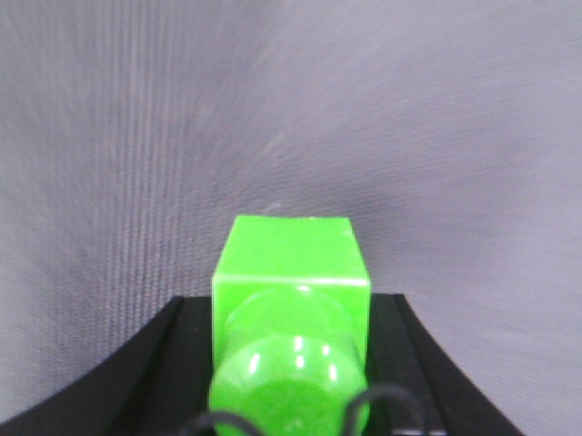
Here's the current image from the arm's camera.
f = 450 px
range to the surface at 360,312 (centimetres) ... 8.8
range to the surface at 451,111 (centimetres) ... 13.3
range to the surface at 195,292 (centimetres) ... 15.0
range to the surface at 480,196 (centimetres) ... 13.9
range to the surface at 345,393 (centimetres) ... 7.6
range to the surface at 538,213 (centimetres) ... 14.0
